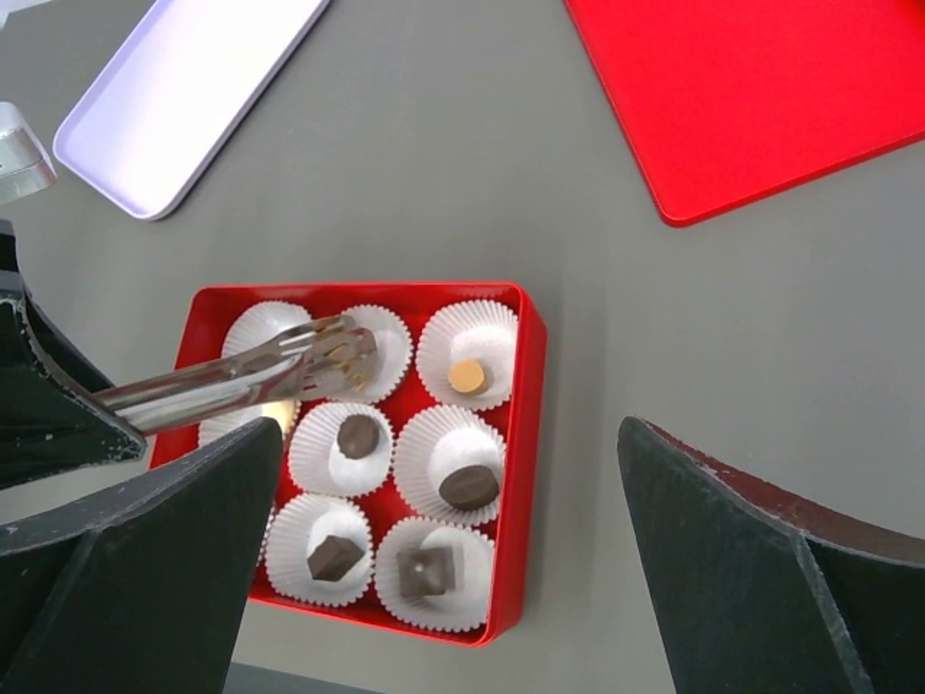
<question>How far away along the pointing direction is the chocolate at (470, 487) from the gripper fingertips?</question>
<answer>~79 millimetres</answer>
<question>What's the horizontal offset of the chocolate at (470, 487) from the tool tip in this view?</question>
<answer>9 millimetres to the right</answer>
<question>Exercise: find the lateral displacement from the fingertips to the red tray at (217, 307).</question>
<answer>179 millimetres to the left</answer>
<question>How far does the camera sit from the red tray at (217, 307)?</question>
<answer>~422 millimetres</answer>
